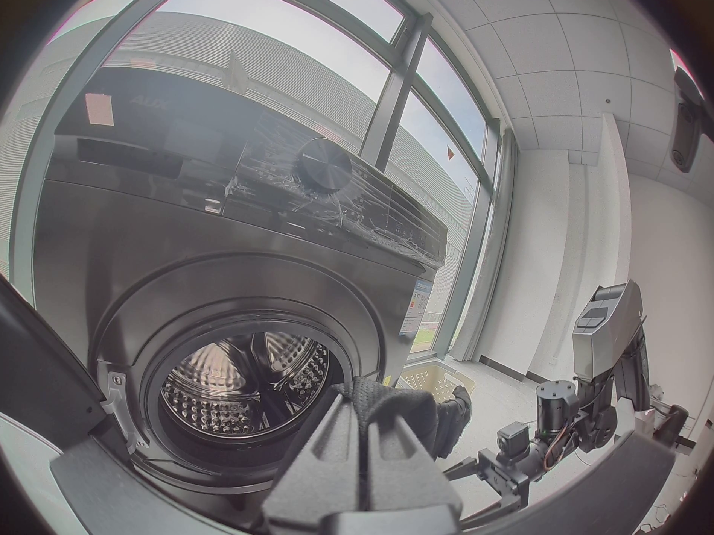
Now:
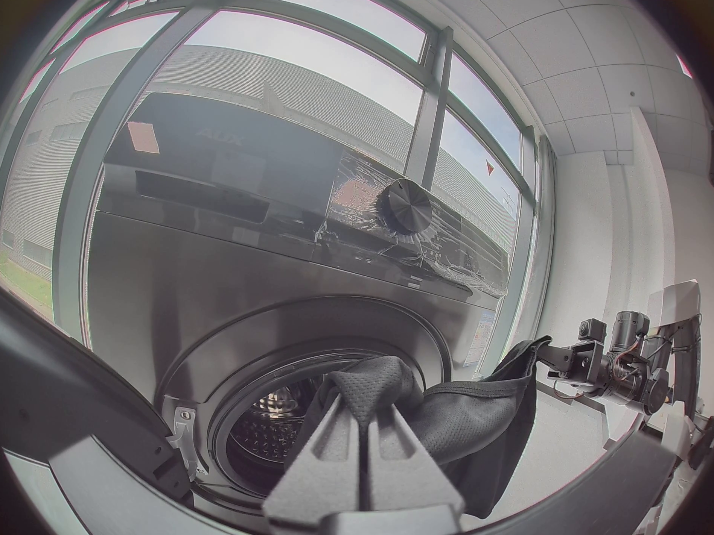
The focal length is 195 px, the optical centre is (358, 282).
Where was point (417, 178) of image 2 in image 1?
[371, 155]
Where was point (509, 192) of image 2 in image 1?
[470, 180]
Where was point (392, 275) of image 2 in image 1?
[311, 233]
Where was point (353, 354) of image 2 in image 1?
[272, 314]
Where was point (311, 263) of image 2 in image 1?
[222, 218]
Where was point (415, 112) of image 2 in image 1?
[379, 91]
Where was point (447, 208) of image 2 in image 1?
[376, 173]
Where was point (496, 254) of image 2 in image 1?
[431, 223]
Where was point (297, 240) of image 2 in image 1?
[208, 195]
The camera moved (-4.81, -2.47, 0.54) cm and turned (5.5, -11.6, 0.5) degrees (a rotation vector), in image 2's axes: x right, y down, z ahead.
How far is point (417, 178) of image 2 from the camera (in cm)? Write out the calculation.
Match in image 1: (371, 155)
Lens distortion: too large to triangulate
Depth by eye ≈ 87.8 cm
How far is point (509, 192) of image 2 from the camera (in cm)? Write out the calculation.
Match in image 1: (470, 180)
Lens distortion: too large to triangulate
Depth by eye ≈ 147.4 cm
